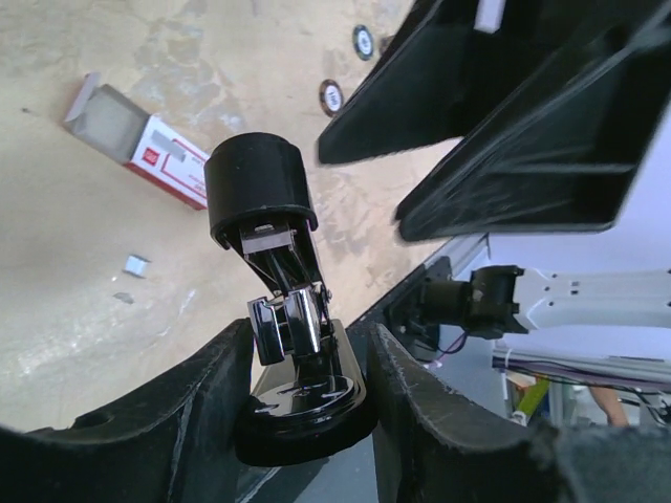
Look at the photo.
Prompt: If I'm looking through this camera, how far away is the stapler seen at (x=286, y=314)? Answer in cm. Just the number.
Response: 12.3

Prompt: From where this photo was taken, how far away is the surface at (x=669, y=337)? Answer in cm. Just the number.
Response: 75.3

Prompt: The surface at (x=67, y=186) — depth? Answer in cm. Just the number.
Response: 27.1

Prompt: Compute the depth of the surface at (x=208, y=379) in camera coordinates. Answer in cm. Just the number.
Response: 9.3

Prompt: how far is it the stapler seen at (x=286, y=314) to the surface at (x=82, y=102)
Answer in cm. Just the number.
Response: 22.4

